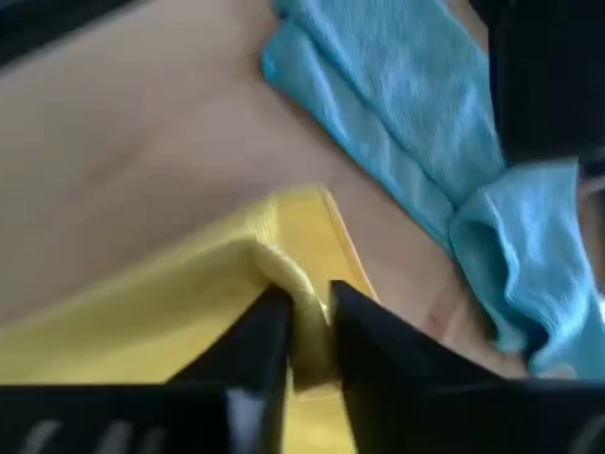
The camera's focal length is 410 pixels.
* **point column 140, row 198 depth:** 155 millimetres
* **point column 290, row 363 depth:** 91 millimetres
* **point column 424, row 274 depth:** 234 millimetres
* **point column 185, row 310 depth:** 141 millimetres
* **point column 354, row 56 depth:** 234 millimetres
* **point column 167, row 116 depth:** 170 millimetres
